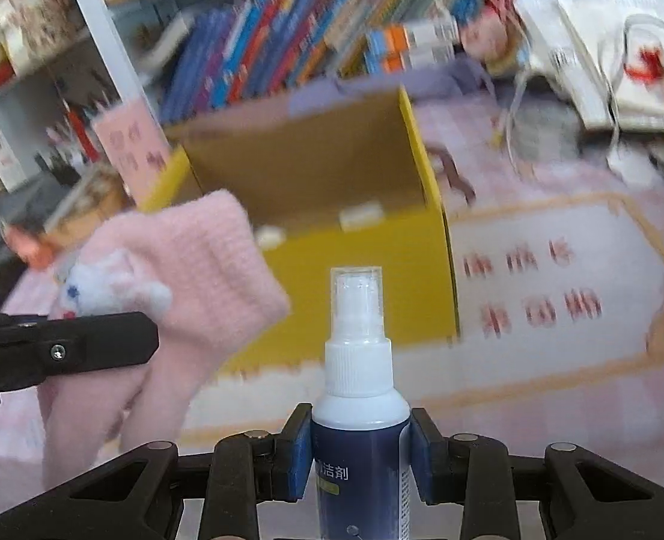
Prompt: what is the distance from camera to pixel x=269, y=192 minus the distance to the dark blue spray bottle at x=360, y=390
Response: Something like 36.0 centimeters.

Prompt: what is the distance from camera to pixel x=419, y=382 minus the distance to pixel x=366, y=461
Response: Something like 18.7 centimeters.

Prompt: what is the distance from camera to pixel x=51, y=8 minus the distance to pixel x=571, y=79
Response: Something like 18.7 centimeters.

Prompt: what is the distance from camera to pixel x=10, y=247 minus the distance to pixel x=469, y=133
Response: Something like 9.2 centimeters.

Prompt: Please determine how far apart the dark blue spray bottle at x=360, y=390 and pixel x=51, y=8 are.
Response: approx 89.8 centimeters

